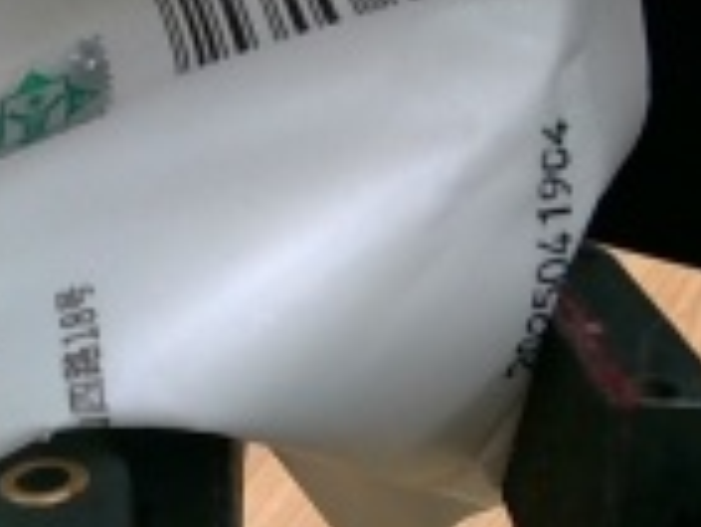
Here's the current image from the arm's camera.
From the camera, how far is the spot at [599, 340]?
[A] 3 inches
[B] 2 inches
A
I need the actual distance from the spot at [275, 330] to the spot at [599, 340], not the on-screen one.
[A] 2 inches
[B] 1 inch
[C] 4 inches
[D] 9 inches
B
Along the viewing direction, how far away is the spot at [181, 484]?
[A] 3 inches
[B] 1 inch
A
